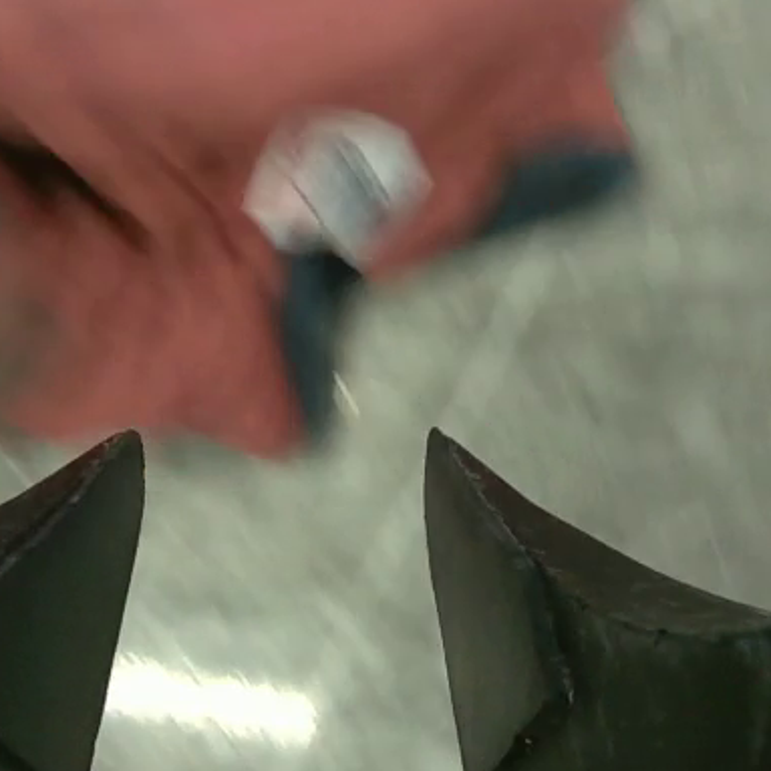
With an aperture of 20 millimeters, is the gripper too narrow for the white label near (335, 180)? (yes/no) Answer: yes
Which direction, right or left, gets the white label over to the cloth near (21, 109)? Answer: left
